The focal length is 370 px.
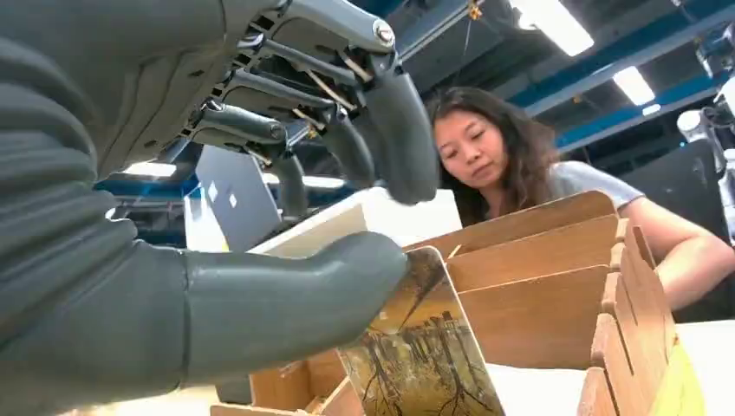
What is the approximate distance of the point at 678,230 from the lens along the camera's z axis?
0.571m

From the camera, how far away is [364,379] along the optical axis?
12.5 centimetres

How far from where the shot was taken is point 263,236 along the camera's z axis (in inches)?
26.96

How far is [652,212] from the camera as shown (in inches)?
23.20

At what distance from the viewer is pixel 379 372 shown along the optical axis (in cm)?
12.1

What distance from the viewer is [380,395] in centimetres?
12.4
